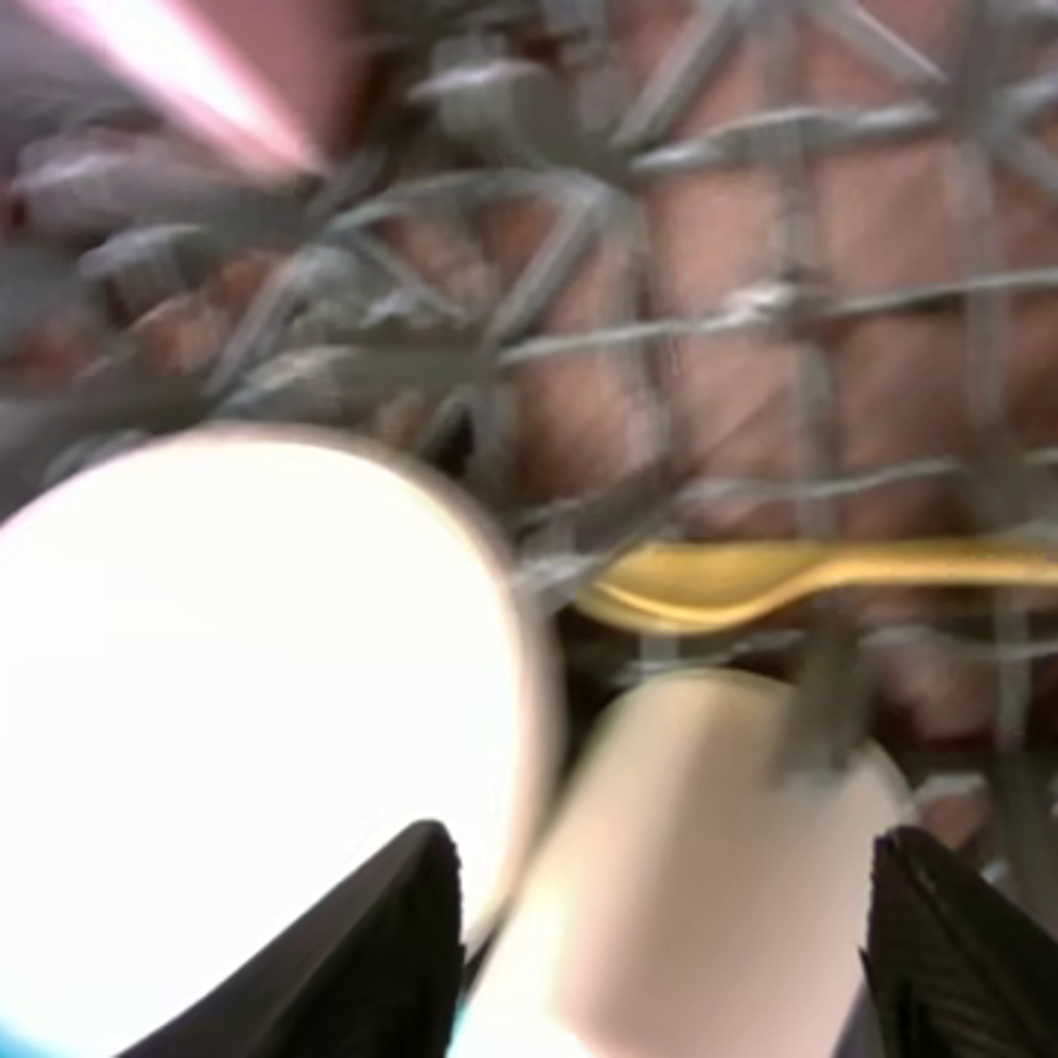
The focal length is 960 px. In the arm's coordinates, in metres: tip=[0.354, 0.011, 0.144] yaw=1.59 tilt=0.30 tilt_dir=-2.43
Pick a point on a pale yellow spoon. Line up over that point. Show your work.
Pale yellow spoon: pixel (680, 589)
Spot straight below the gripper: (772, 574)
Offset right in the picture ≈ -0.020 m
Offset up in the picture ≈ -0.004 m
Picture right, in the arm's axes = (cos(yaw), sin(yaw)) = (cos(1.59), sin(1.59)) = (-0.019, 1.000)
Picture up, in the arm's axes = (-sin(yaw), cos(yaw)) = (-1.000, -0.019)
Move = offset right × picture right + offset up × picture up = -0.020 × (-0.019, 1.000) + (-0.004) × (-1.000, -0.019) = (0.004, -0.020) m
Target = tip + move = (0.354, 0.011) + (0.004, -0.020) = (0.358, -0.009) m
Length of the move = √(0.004² + (-0.020)²) = 0.02040 m
Already lined up (within 0.02 m)? 0.02040 ≥ 0.02, so no
